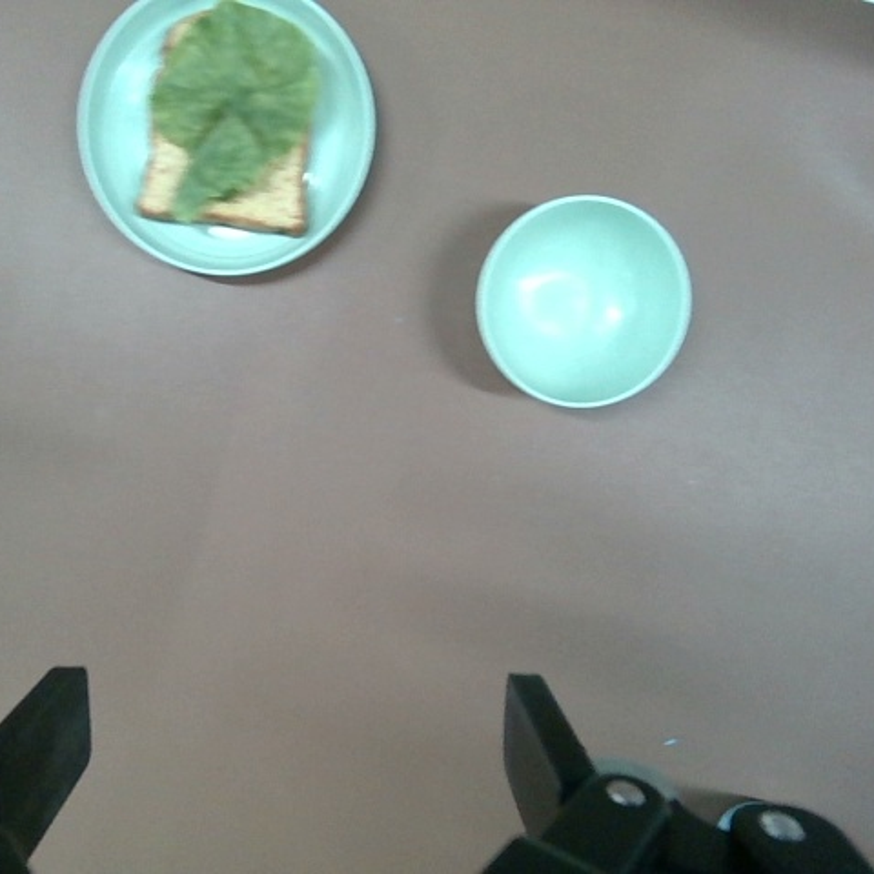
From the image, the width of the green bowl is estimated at one hundred thirty-six millimetres.
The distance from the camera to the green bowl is four hundred ninety-six millimetres.
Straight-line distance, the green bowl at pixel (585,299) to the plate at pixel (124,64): three hundred fifty-nine millimetres.
